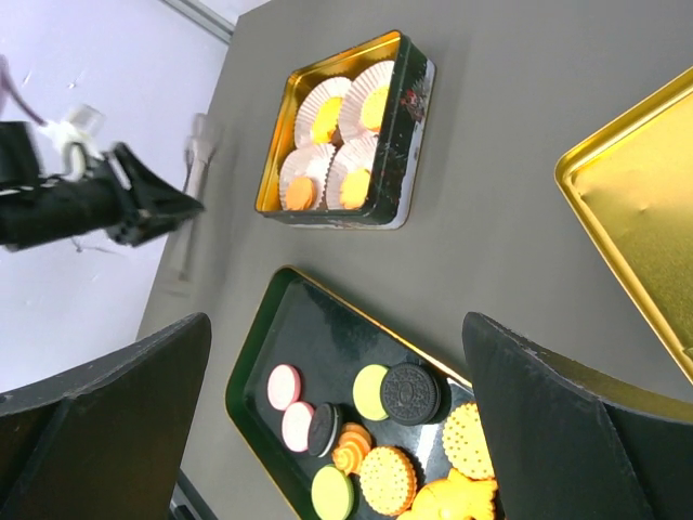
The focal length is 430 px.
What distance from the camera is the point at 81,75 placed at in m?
0.68

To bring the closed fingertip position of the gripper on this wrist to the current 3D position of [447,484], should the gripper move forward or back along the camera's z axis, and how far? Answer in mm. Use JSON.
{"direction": "forward", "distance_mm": 134}

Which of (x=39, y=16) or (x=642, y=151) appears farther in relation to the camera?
(x=39, y=16)

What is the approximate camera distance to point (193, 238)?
2.259 ft

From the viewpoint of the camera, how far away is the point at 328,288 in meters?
0.40

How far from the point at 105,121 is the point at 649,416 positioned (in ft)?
2.76

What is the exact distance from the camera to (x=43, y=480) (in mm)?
66

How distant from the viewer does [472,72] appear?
37.4 cm

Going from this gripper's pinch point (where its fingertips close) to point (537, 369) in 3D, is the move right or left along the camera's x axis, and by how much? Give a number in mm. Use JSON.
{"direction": "right", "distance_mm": 46}

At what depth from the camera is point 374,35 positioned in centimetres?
48.4

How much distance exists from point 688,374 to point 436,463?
0.17 m

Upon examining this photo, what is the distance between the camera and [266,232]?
541 millimetres

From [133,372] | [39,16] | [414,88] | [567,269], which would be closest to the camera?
[133,372]

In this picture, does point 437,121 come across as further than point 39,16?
No

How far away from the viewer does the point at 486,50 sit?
0.37 meters

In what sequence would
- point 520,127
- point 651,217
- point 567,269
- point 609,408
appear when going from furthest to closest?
1. point 520,127
2. point 567,269
3. point 651,217
4. point 609,408

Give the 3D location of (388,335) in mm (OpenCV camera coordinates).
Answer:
(35, 60, 357)

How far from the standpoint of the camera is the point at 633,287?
24.7 centimetres

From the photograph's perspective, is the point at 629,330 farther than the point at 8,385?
No

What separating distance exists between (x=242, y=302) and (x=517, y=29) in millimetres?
416

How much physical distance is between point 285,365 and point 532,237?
268 millimetres

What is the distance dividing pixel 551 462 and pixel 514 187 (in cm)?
26.6

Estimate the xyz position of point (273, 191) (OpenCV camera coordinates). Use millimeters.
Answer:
(-83, -82, 482)

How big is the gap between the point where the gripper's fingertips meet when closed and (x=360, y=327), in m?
0.24

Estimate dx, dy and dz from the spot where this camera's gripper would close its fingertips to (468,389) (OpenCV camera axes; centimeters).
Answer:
(9.1, 7.0, 15.3)

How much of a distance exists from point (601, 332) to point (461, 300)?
9.9cm

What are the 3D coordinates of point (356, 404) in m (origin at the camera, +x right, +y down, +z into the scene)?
(0.009, 0.120, 0.359)
